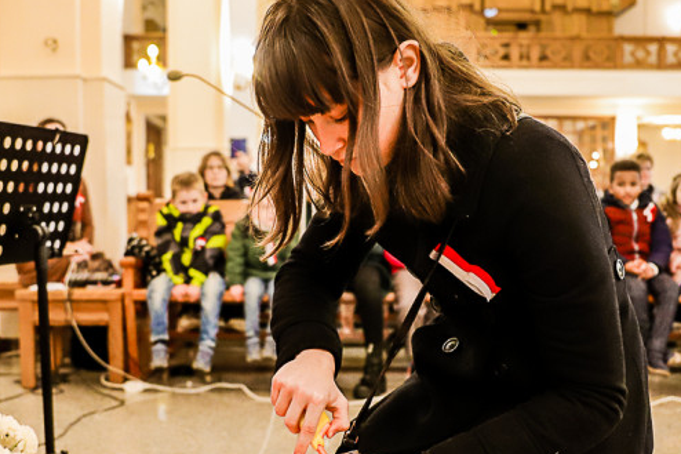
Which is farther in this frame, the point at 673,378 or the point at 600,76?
the point at 600,76

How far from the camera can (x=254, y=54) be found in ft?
4.50

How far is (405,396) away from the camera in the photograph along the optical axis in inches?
64.5

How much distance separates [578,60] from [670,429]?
37.8 feet

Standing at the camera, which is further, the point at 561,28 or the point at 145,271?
the point at 561,28

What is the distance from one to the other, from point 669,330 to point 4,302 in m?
3.60

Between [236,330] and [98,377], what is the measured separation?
2.64 ft

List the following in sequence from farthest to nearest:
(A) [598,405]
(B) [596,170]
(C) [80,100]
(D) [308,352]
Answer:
(B) [596,170], (C) [80,100], (D) [308,352], (A) [598,405]

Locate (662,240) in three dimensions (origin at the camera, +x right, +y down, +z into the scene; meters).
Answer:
(1.72, 0.08, 5.32)

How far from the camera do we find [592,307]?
1.29 metres

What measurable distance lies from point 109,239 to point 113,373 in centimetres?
204

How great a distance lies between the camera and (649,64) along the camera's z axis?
14.9 meters

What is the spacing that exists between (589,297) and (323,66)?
457 mm

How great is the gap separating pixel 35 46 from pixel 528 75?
30.7 ft

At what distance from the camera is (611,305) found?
1308 mm

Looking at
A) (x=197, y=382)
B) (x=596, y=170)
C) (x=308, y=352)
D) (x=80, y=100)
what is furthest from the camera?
(x=596, y=170)

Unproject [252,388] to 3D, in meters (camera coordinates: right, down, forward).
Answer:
(-0.46, 0.84, 5.07)

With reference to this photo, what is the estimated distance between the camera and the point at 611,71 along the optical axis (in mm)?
14834

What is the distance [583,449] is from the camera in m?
1.31

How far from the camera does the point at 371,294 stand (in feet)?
16.4

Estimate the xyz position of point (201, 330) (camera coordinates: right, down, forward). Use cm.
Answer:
(-75, 56, 525)

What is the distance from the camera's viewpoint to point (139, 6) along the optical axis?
16.7 metres

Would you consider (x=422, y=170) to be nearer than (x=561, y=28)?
Yes
